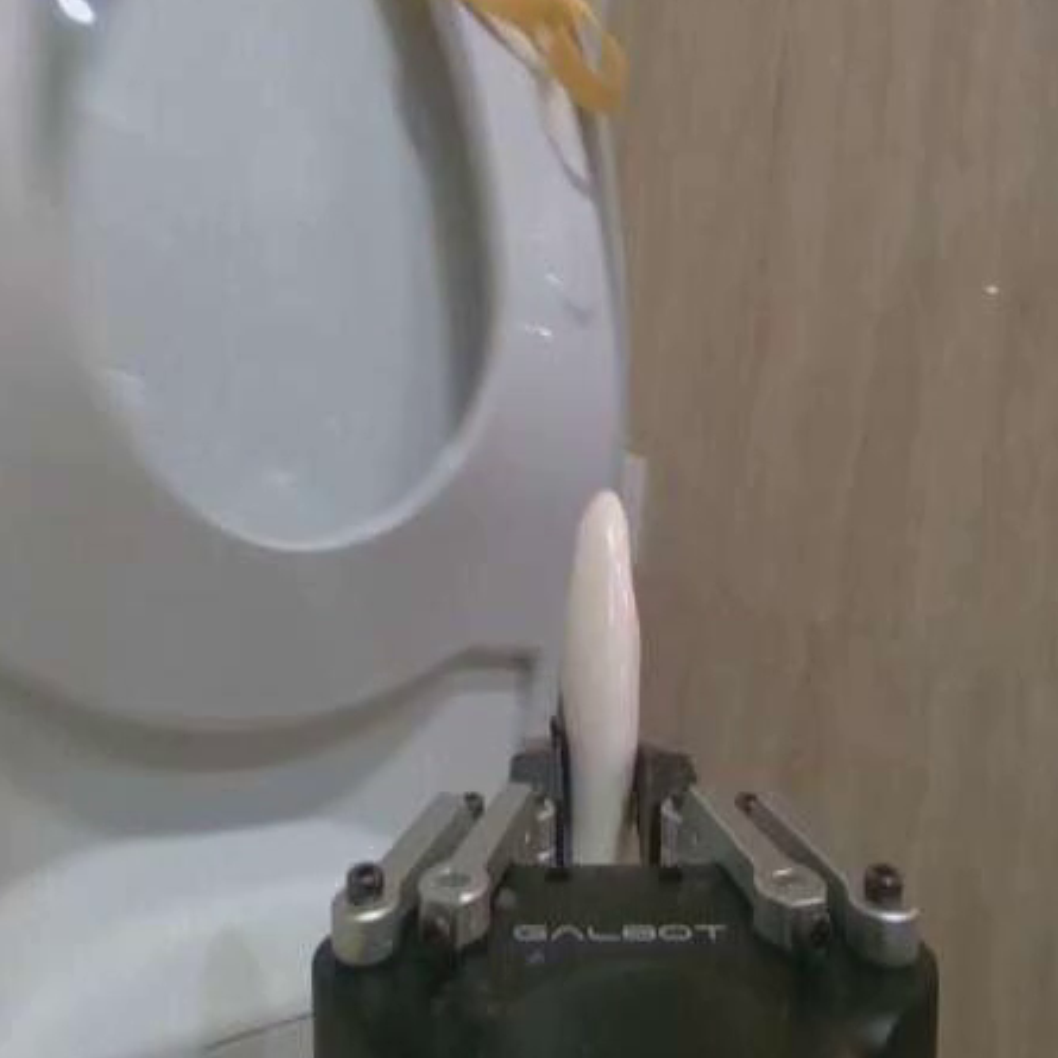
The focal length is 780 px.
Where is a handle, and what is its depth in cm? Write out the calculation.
Location: (600, 633)
Opposite edges: (559, 677), (640, 677)
Size in the image = 640 - 559 = 81 px
Actual size ≈ 2.2 cm
Depth = focal length × actual size / size in the image = 780 × 2.2 / 81 = 21.2 cm
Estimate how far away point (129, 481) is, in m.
0.277
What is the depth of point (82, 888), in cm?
30.4
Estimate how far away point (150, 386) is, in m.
0.340
